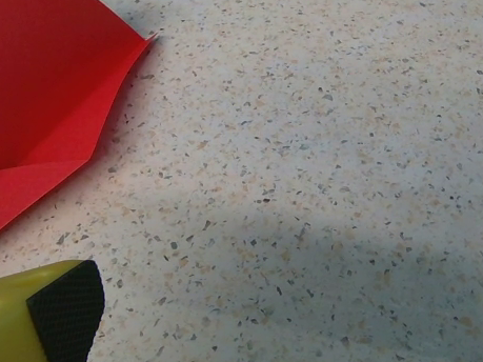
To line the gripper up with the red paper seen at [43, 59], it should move 124 millimeters to the left and 14 millimeters up.
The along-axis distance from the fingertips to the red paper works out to 127 millimeters.
